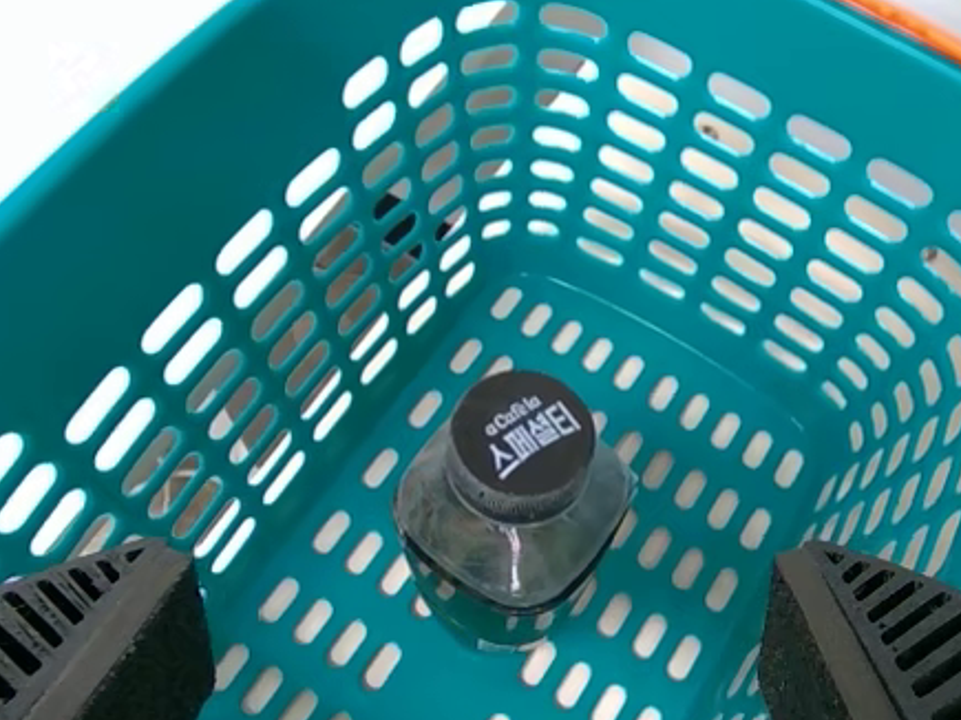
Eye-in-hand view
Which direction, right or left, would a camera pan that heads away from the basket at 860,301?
left

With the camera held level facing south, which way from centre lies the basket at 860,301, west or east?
west

